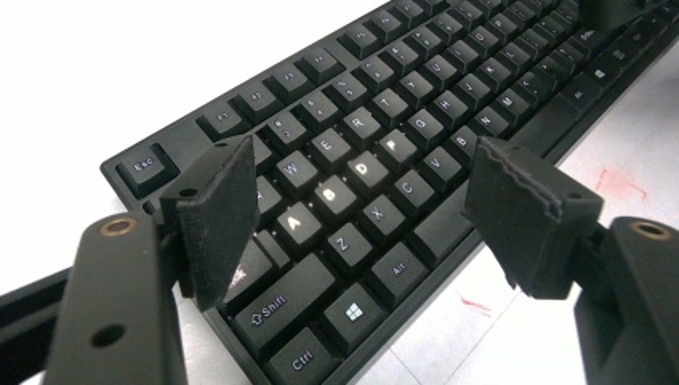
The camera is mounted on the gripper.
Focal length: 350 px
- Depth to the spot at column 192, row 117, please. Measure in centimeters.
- 15.4 centimeters
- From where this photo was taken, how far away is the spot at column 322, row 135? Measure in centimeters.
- 15.3 centimeters
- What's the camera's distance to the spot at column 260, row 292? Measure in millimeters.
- 129 millimeters
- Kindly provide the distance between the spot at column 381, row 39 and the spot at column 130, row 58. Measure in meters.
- 0.137 meters
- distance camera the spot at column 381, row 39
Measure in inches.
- 7.3 inches
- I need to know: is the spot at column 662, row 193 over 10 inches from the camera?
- no
